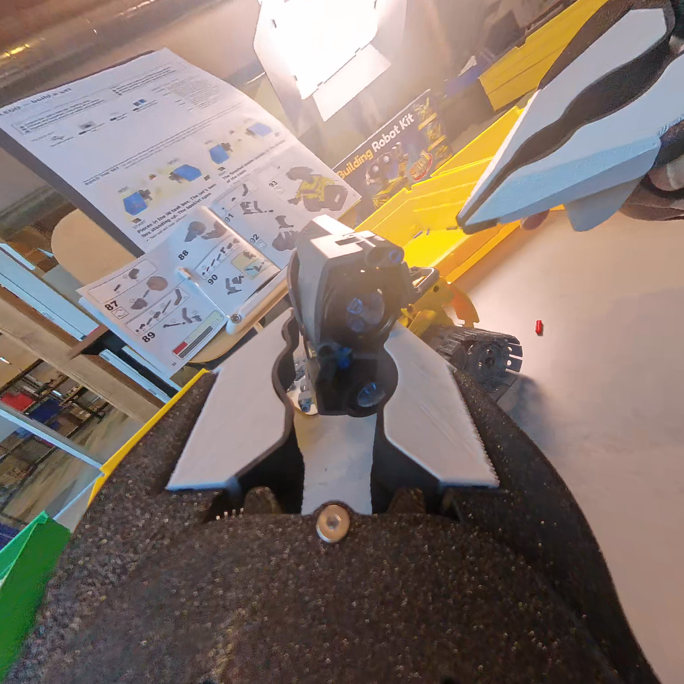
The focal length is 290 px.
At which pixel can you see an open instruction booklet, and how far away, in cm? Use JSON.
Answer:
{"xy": [166, 296], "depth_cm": 33.4}

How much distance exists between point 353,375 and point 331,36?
2.461 ft

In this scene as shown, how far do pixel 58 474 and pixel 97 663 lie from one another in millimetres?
6203

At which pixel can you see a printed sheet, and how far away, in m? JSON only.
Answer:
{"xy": [148, 129], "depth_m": 0.394}

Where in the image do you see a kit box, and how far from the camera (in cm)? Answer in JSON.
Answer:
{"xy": [399, 148], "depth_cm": 63.7}

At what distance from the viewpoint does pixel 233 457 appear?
0.068 meters

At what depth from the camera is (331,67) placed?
62.2 cm

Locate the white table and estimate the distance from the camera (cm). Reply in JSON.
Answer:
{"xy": [592, 407], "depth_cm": 20.2}

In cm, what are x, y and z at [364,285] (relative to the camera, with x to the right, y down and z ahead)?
(0.8, -2.0, 10.2)

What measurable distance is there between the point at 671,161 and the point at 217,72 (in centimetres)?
441.3

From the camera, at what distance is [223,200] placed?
37.7 cm

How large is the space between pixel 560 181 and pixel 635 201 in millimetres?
89

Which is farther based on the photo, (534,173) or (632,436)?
(632,436)

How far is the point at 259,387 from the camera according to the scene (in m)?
0.088

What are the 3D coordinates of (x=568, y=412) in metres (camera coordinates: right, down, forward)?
(0.164, 0.051, 0.208)

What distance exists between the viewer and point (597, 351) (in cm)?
22.7

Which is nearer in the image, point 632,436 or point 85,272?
point 632,436

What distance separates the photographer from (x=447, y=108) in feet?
2.487

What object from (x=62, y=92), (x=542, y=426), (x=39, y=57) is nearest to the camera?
(x=542, y=426)

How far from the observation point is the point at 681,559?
134mm

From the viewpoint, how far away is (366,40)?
2.018 feet
